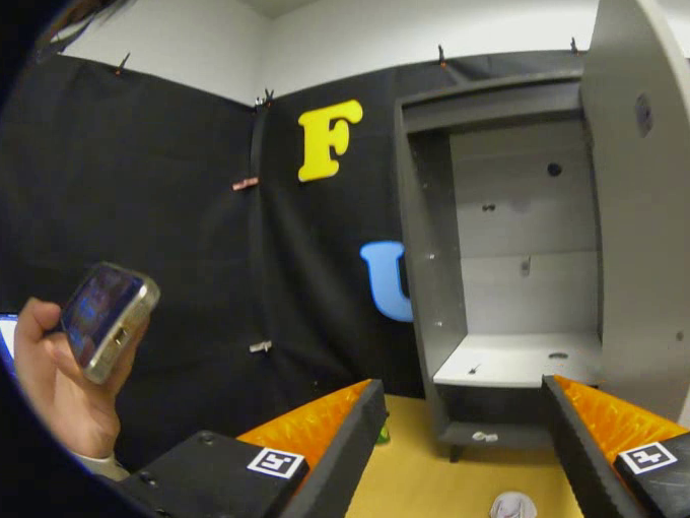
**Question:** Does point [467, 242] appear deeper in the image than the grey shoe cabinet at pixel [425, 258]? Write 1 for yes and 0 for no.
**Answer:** 1

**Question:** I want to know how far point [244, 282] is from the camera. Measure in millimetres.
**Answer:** Approximately 1271 mm.

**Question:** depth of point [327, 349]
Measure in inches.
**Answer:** Approximately 50.2 in.

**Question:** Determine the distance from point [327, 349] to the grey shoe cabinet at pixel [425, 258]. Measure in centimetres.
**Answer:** Approximately 78.3 cm.

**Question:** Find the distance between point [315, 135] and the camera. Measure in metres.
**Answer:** Approximately 1.226 m.

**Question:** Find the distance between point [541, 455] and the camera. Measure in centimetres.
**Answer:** Approximately 58.0 cm.

